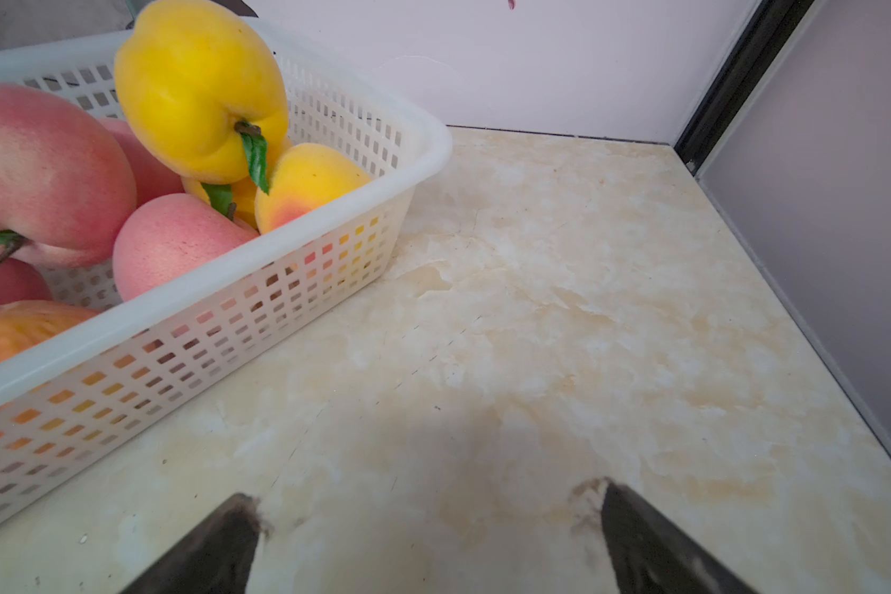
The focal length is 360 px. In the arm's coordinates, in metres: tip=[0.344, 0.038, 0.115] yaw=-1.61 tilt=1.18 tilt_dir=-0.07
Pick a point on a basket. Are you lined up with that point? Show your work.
Basket: pixel (260, 309)
Spot straight below the gripper: (418, 569)
Offset right in the image ≈ -0.087 m
Offset up in the image ≈ 0.097 m
Image right, in the arm's axes = (cos(yaw), sin(yaw)) = (cos(-1.61), sin(-1.61)) = (-0.039, -0.999)
Image up, in the arm's axes = (-sin(yaw), cos(yaw)) = (0.999, -0.039)
Move = offset right × image right + offset up × image up = -0.087 × (-0.039, -0.999) + 0.097 × (0.999, -0.039) = (0.100, 0.083) m
Goal = tip + move = (0.344, 0.038) + (0.100, 0.083) = (0.444, 0.121) m
Length of the move = √(0.100² + 0.083²) = 0.130 m
Lined up (within 0.02 m)? 0.130 ≥ 0.02, so no
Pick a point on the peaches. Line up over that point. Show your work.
Peaches: pixel (24, 165)
Spot straight below the gripper: (418, 569)
Offset right in the image ≈ -0.181 m
Offset up in the image ≈ 0.121 m
Image right, in the arm's axes = (cos(yaw), sin(yaw)) = (cos(-1.61), sin(-1.61)) = (-0.039, -0.999)
Image up, in the arm's axes = (-sin(yaw), cos(yaw)) = (0.999, -0.039)
Move = offset right × image right + offset up × image up = -0.181 × (-0.039, -0.999) + 0.121 × (0.999, -0.039) = (0.128, 0.176) m
Goal = tip + move = (0.344, 0.038) + (0.128, 0.176) = (0.472, 0.214) m
Length of the move = √(0.128² + 0.176²) = 0.218 m
Lined up before the move (within 0.02 m)? 0.218 ≥ 0.02, so no
